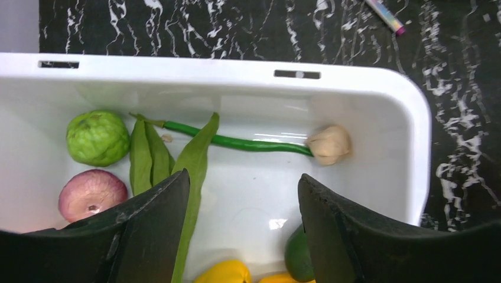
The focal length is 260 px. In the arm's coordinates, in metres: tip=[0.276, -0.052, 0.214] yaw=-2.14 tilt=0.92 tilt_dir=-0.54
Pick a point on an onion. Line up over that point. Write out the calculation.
Onion: pixel (94, 191)
Where the gripper would land: (251, 164)
Error right in the image ≈ -0.186 m
Error up in the image ≈ -0.031 m
Image right, in the arm's axes = (cos(yaw), sin(yaw)) = (cos(-2.14), sin(-2.14)) = (-0.539, -0.842)
Image up, in the arm's axes = (-sin(yaw), cos(yaw)) = (0.842, -0.539)
Move = error right × image right + error up × image up = -0.186 × (-0.539, -0.842) + (-0.031) × (0.842, -0.539) = (0.074, 0.173) m
Target = tip + move = (0.276, -0.052) + (0.074, 0.173) = (0.350, 0.121) m
Distance to move = √(0.074² + 0.173²) = 0.188 m
Lined up already (within 0.02 m)? 0.188 ≥ 0.02, so no
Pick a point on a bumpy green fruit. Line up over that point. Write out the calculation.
Bumpy green fruit: pixel (98, 138)
Where the gripper would land: (251, 164)
Error right in the image ≈ -0.177 m
Error up in the image ≈ 0.032 m
Image right, in the arm's axes = (cos(yaw), sin(yaw)) = (cos(-2.14), sin(-2.14)) = (-0.539, -0.842)
Image up, in the arm's axes = (-sin(yaw), cos(yaw)) = (0.842, -0.539)
Move = error right × image right + error up × image up = -0.177 × (-0.539, -0.842) + 0.032 × (0.842, -0.539) = (0.122, 0.132) m
Target = tip + move = (0.276, -0.052) + (0.122, 0.132) = (0.398, 0.080) m
Distance to move = √(0.122² + 0.132²) = 0.180 m
Lined up already (within 0.02 m)? 0.180 ≥ 0.02, so no
